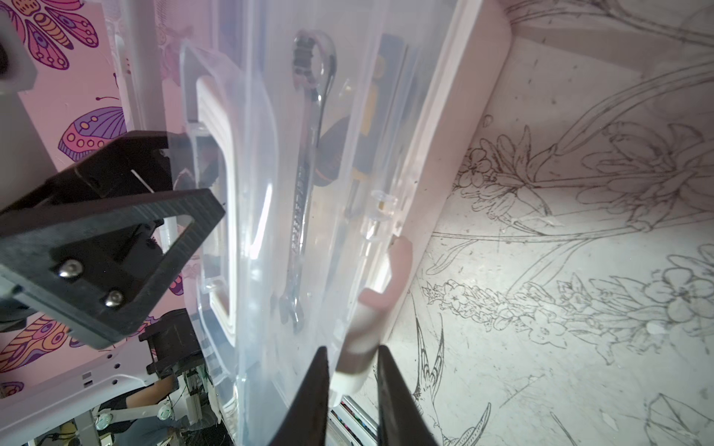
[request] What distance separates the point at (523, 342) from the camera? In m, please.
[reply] 0.15 m
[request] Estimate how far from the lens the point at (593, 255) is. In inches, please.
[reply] 5 in
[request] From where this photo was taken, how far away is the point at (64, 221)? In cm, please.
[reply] 10 cm
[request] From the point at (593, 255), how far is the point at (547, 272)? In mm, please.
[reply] 21 mm
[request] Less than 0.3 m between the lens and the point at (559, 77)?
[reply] yes
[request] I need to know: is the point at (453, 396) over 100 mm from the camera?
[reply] yes
